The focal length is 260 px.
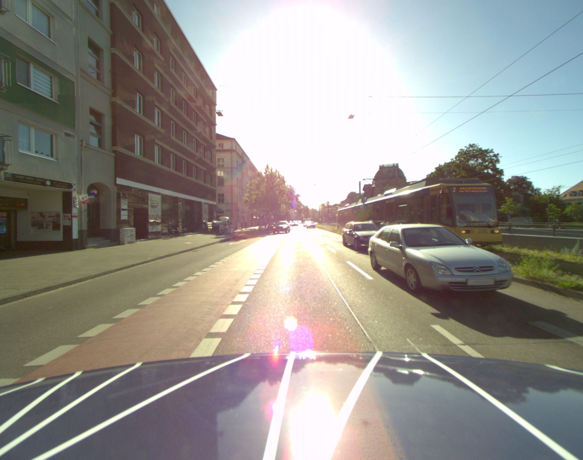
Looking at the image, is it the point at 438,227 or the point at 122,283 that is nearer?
the point at 122,283

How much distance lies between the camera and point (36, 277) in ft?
26.5

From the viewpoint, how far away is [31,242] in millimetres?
13522

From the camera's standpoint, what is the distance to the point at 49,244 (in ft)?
44.1

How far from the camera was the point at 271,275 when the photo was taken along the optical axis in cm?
811

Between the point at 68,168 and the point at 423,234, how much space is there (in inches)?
638

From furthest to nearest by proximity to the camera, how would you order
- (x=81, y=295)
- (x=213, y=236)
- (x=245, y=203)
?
1. (x=245, y=203)
2. (x=213, y=236)
3. (x=81, y=295)

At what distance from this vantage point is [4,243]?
512 inches

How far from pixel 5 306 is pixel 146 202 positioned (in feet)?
50.1

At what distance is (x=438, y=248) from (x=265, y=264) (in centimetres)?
599

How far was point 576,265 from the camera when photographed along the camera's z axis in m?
7.89

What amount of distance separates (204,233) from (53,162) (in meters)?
19.8

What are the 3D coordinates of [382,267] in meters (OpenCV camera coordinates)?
(2.50, 1.03, 7.02)

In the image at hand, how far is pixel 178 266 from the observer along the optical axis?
1042 centimetres

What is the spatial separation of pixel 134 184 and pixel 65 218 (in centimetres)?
552

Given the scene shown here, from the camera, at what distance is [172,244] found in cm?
1861

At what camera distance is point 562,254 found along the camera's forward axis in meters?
9.32

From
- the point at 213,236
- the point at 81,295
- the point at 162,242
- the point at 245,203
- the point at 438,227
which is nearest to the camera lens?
the point at 81,295

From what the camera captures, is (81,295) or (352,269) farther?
(352,269)

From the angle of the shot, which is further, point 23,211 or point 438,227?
point 23,211

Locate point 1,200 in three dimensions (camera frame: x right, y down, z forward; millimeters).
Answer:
(-13800, -1431, 12276)

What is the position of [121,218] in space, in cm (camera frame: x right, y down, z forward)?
(-1106, -78, 1670)

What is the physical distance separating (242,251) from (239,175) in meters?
39.3
